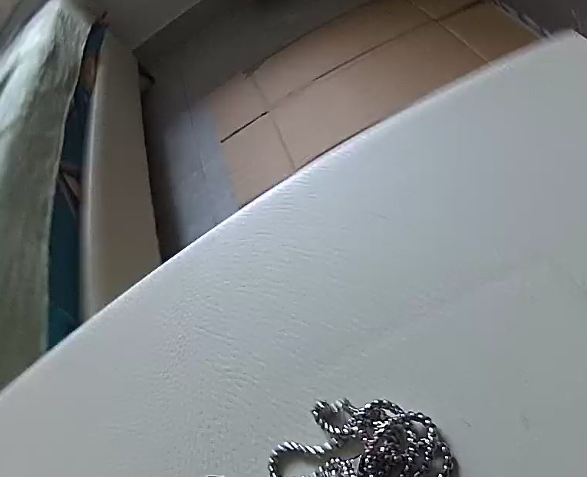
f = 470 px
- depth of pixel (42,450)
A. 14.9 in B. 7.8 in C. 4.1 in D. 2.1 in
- B
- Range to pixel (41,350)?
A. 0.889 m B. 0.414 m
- B
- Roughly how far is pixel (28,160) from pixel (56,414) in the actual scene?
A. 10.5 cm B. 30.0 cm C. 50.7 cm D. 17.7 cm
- C
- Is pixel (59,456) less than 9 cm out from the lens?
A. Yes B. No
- B
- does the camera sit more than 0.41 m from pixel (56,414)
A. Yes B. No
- B
